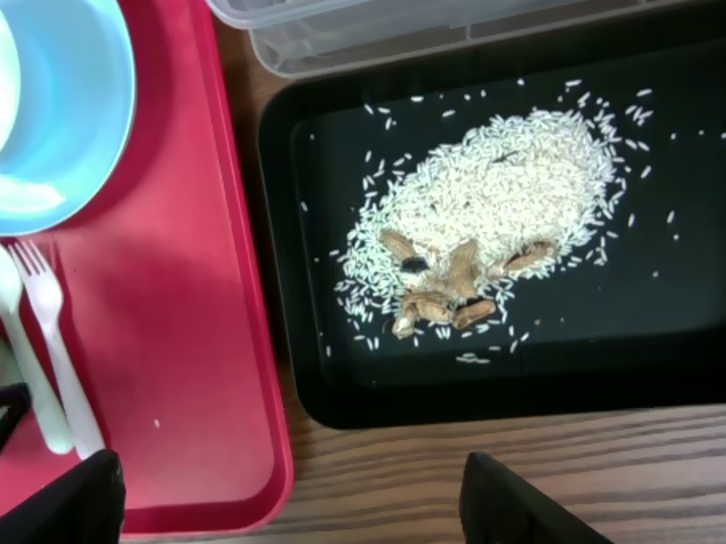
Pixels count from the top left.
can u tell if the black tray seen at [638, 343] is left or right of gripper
Right.

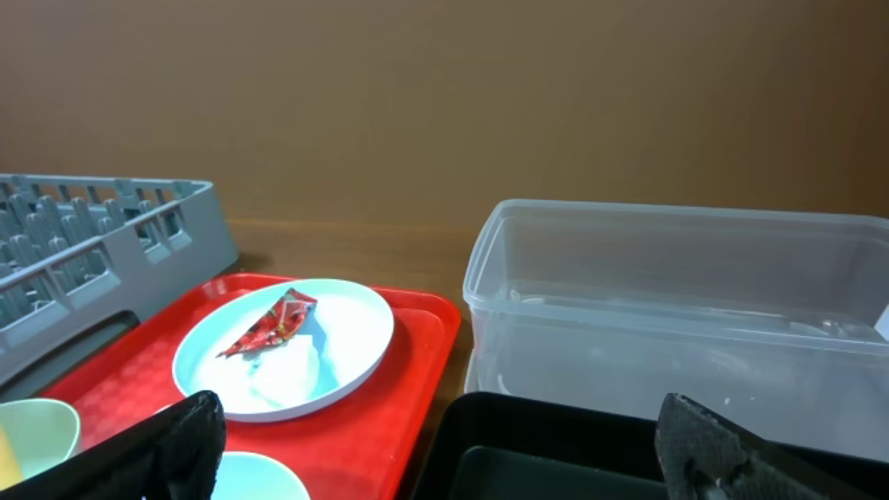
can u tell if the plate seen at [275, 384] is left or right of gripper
Left.

